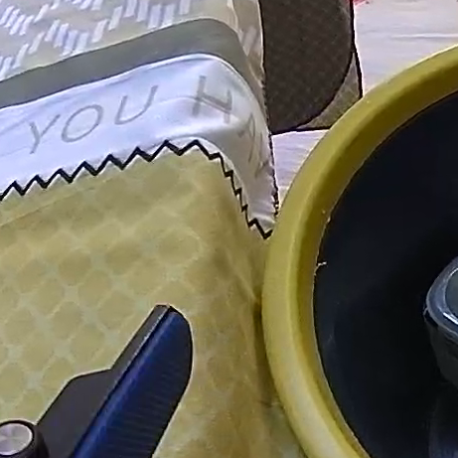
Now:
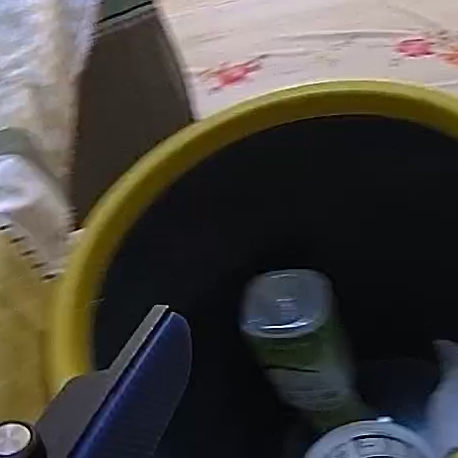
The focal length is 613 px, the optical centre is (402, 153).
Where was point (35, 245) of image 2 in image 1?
[241, 181]
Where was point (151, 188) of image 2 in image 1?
[392, 120]
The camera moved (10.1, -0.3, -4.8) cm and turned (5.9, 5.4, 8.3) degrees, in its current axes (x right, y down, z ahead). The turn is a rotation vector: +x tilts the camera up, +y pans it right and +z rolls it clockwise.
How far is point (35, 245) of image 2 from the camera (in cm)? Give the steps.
Same point in image 1: (241, 181)
Lens distortion: too large to triangulate
Estimated depth ≈ 24.9 cm
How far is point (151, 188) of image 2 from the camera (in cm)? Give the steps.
Same point in image 1: (392, 120)
Lens distortion: too large to triangulate
Estimated depth ≈ 29.7 cm
